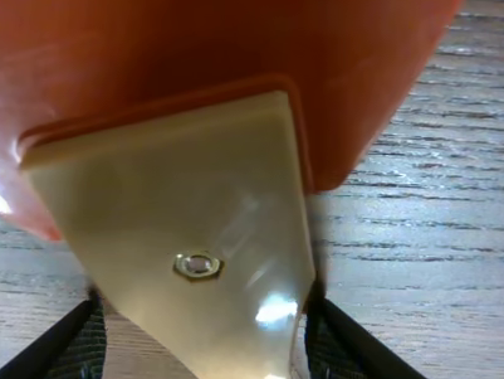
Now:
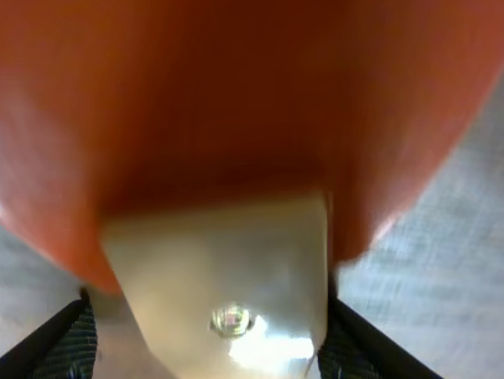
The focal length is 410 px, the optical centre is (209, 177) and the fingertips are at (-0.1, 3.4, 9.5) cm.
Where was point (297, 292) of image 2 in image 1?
[270, 225]
